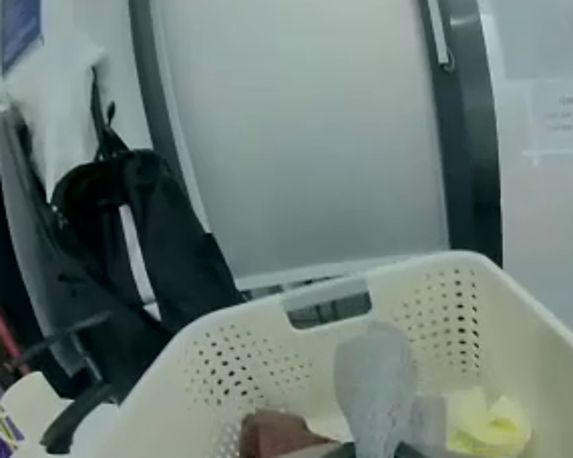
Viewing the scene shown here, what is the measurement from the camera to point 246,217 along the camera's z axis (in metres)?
1.15

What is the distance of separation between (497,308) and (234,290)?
1.794 feet

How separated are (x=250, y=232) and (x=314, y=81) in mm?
560

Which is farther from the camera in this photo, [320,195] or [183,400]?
[320,195]

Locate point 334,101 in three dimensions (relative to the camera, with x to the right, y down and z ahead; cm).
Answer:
(13.4, -39.9, 93.7)

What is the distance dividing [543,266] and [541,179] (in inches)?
11.64

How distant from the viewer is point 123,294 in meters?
0.55

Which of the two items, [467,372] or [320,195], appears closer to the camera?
[467,372]

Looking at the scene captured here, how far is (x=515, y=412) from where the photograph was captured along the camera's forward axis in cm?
14.8

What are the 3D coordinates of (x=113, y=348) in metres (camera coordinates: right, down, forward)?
(-0.314, 0.192, 0.500)

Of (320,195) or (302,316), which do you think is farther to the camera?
(320,195)

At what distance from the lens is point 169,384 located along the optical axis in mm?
212

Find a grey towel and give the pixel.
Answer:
(376, 392)

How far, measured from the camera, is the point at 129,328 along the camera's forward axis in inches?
20.21

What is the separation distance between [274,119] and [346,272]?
1.868ft

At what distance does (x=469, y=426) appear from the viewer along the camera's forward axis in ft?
0.56

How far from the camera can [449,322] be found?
212 mm

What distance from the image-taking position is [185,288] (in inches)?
21.30
